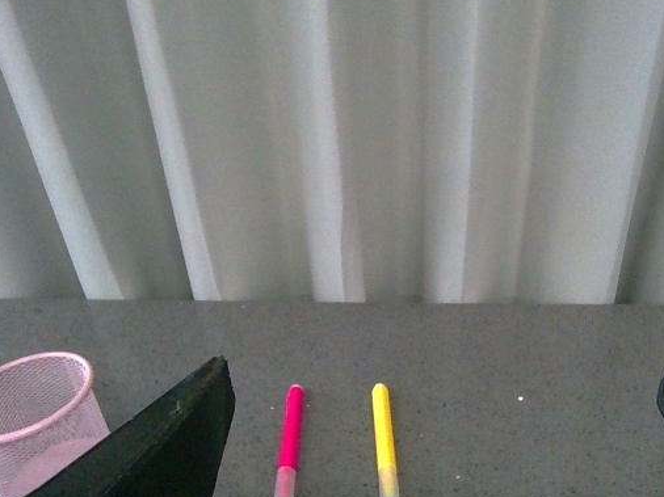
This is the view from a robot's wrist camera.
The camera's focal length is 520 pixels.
Question: to reach the pink pen at (288, 458) do the jaws go right? Yes or no?
Answer: No

Question: Using the camera on the wrist, should the hand be nudged up or down to point right at the pink pen at (288, 458)?
Answer: down

Question: Quick check: fingertips to the pink pen at (288, 458), along the approach axis, how far in mm? No need to be exact. Leave out the unit.
Answer: 210

